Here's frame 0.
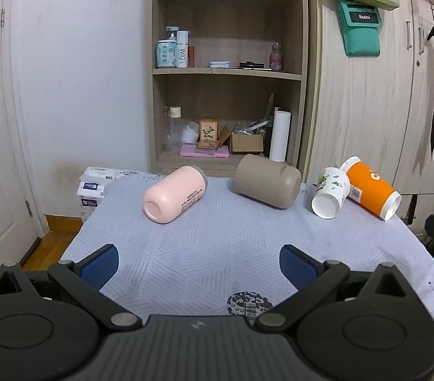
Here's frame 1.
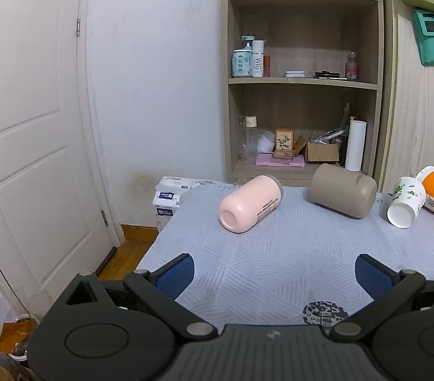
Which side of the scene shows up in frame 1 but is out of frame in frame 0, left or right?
left

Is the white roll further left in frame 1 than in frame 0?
no

